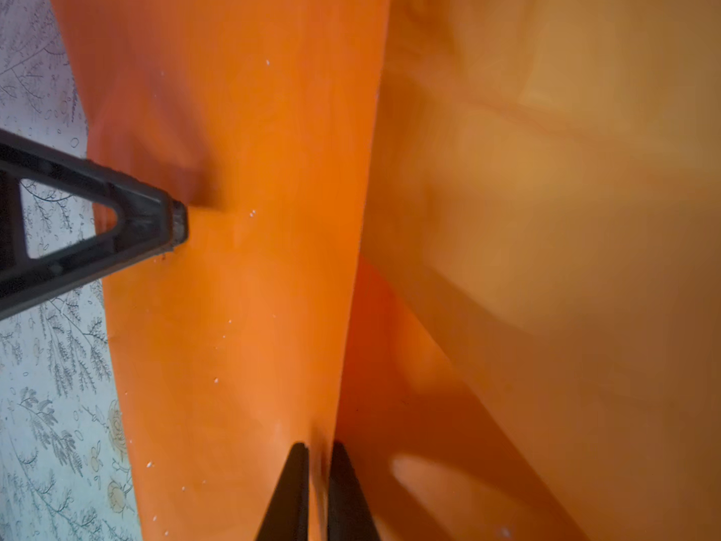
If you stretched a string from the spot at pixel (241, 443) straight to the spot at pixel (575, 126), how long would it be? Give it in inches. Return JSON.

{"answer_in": 5.0}

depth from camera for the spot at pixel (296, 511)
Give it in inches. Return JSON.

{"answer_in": 2.7}

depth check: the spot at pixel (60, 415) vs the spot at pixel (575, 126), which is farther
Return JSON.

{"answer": "spot at pixel (60, 415)"}

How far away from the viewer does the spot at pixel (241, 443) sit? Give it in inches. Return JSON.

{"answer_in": 4.6}

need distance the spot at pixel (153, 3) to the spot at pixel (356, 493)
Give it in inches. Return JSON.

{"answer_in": 6.2}

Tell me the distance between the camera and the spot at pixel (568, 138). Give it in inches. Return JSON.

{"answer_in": 2.8}

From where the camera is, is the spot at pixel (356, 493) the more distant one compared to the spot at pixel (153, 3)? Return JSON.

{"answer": false}

